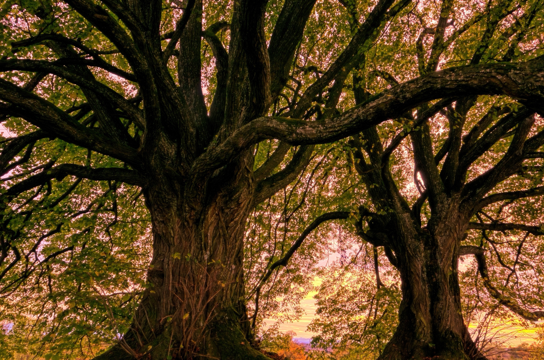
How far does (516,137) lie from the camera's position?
20.7 ft

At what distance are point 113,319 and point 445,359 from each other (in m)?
5.93

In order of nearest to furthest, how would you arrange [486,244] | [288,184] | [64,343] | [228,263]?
1. [64,343]
2. [228,263]
3. [288,184]
4. [486,244]

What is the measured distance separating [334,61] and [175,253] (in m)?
4.53

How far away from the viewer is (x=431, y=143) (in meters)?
7.59

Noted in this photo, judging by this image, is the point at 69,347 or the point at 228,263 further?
the point at 228,263

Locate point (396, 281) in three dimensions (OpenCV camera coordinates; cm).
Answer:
(472, 381, 1102)

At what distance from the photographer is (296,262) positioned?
38.0 ft

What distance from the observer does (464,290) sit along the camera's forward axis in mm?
9336

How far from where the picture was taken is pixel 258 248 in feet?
29.1

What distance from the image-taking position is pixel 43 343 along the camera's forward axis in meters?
3.96

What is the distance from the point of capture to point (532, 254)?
29.2ft

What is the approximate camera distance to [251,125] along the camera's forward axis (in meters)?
4.39

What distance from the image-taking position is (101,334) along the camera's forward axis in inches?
164

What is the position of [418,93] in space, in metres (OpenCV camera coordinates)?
(1.59, -0.92, 3.32)

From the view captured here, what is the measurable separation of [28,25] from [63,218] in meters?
4.02

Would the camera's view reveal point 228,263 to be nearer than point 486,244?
Yes

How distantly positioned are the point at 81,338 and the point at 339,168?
7782 mm

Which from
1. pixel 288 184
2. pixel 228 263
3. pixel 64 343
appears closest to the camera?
pixel 64 343

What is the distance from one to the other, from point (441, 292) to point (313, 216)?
509cm

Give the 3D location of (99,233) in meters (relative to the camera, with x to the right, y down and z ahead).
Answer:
(-4.24, 1.38, 8.22)

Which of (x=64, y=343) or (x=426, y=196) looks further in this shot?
(x=426, y=196)

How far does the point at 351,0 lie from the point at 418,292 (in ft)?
21.1
